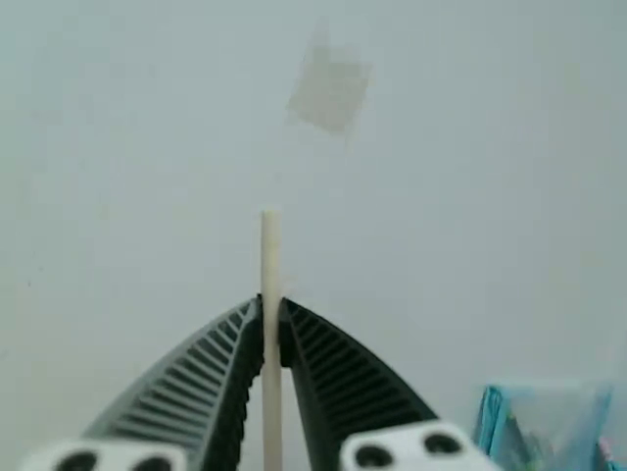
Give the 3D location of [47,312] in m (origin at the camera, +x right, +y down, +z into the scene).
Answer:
(-0.176, 0.050, 0.294)

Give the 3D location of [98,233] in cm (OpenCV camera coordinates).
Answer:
(-14.0, -0.3, 29.1)

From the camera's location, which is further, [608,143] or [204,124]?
[608,143]

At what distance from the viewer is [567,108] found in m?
0.376

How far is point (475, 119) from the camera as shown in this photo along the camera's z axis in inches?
13.76

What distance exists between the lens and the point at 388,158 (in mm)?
341

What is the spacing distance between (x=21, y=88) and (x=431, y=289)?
1.056ft

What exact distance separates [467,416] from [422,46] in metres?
0.330

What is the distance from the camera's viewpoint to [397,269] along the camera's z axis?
0.364 meters

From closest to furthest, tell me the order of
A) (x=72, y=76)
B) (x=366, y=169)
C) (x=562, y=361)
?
1. (x=72, y=76)
2. (x=366, y=169)
3. (x=562, y=361)

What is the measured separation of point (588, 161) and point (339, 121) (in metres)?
0.237

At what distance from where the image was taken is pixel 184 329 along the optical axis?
32.4 centimetres

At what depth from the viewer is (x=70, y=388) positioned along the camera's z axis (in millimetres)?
314

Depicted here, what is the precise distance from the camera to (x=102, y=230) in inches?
11.48

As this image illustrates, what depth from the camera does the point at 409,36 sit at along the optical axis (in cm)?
31.8

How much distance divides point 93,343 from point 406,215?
0.250 m

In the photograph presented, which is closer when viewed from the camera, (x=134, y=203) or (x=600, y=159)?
(x=134, y=203)

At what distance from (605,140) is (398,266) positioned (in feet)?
0.714

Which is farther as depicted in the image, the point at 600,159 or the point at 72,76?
the point at 600,159

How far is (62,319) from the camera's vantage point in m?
0.299

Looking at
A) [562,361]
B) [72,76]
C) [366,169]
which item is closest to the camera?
[72,76]

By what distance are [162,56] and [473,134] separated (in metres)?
0.238

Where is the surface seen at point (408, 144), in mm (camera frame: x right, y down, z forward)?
(74, -71, 342)
